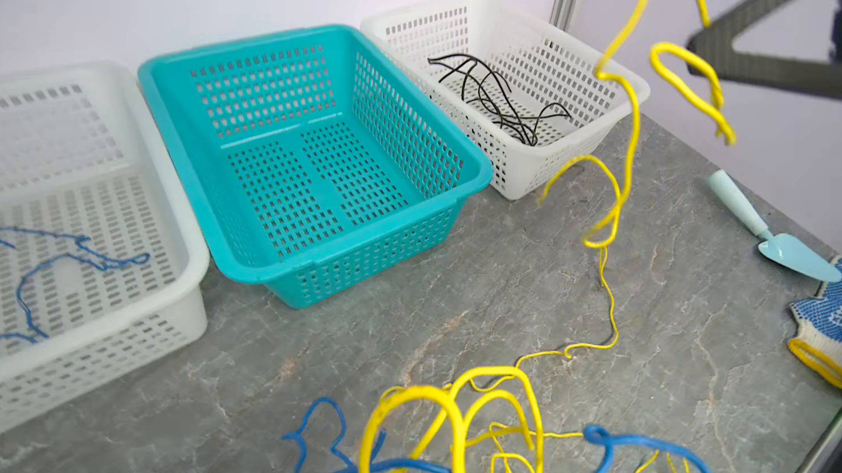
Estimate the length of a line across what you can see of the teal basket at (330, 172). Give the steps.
Physical span ≈ 26.1 cm
Edge pixels: (189, 199), (428, 98)
Apparent span = √((428 - 189)² + (199 - 98)²) = 259 px
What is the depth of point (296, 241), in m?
0.438
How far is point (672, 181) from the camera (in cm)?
57.9
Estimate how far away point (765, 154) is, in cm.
59.2
